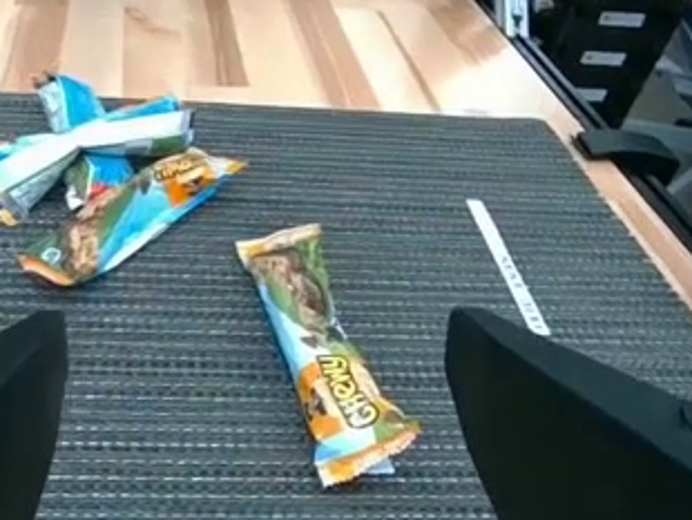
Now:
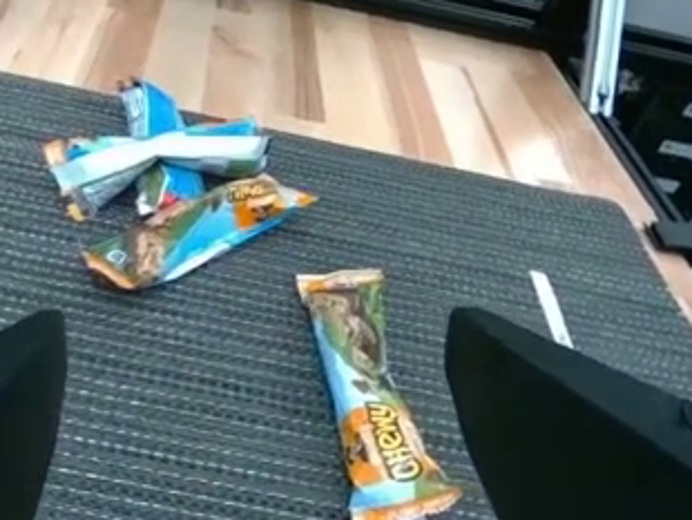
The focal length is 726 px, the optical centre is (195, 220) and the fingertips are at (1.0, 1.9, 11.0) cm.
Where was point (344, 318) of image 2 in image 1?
[286, 277]
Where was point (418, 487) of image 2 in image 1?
[378, 430]
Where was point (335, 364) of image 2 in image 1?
[283, 324]
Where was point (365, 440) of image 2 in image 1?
[320, 394]
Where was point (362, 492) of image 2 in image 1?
[324, 444]
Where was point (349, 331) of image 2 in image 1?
[293, 289]
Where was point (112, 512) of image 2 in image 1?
[81, 509]
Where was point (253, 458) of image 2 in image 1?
[215, 431]
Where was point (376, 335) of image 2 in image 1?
[320, 289]
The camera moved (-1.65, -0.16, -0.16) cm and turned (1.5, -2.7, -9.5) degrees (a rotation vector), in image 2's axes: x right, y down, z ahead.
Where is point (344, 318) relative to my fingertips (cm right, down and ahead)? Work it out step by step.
In image 1: (286, 277)
Lens distortion: small
Corrected for the turn = (286, 277) rotated by (-1.5, 2.7, 9.5) degrees = (309, 314)
Shift in x = 309 − 344 = -35 px
Pixels from centre = 309 − 195 = 114 px
Depth = (focal length × move right − pixels from centre × move ahead) ÷ shift = (726 × (-1.65) − 114 × (-0.16)) ÷ (-35) = (-1197.9 − (-18.24)) ÷ (-35) = -1179.66 ÷ (-35) = 33.7 cm
Right of the camera = (x − centre x) × depth ÷ focal length = (344 − 195) × 33.7 ÷ 726 = 6.9 cm
Down from the camera = (y − centre y) × depth ÷ focal length = (318 − 220) × 33.7 ÷ 726 = 4.5 cm
From the fingertips = (right, down, depth) − fingertips = (6.9, 4.5, 33.7) − (1.0, 1.9, 11.0) = (5.9, 2.6, 22.7) cm
Between the fingers? no
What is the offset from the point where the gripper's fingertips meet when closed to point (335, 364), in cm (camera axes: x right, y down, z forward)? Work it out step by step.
In image 1: (283, 324)
Lens distortion: small
Corrected for the turn = (283, 324) rotated by (-1.5, 2.7, 9.5) degrees = (298, 360)
Shift in x = 298 − 335 = -37 px
Pixels from centre = 298 − 195 = 103 px
Depth = (focal length × move right − pixels from centre × move ahead) ÷ shift = (726 × (-1.65) − 103 × (-0.16)) ÷ (-37) = (-1197.9 − (-16.48)) ÷ (-37) = -1181.42 ÷ (-37) = 31.9 cm
Right of the camera = (x − centre x) × depth ÷ focal length = (335 − 195) × 31.9 ÷ 726 = 6.2 cm
Down from the camera = (y − centre y) × depth ÷ focal length = (364 − 220) × 31.9 ÷ 726 = 6.3 cm
From the fingertips = (right, down, depth) − fingertips = (6.2, 6.3, 31.9) − (1.0, 1.9, 11.0) = (5.2, 4.4, 20.9) cm
Between the fingers? no
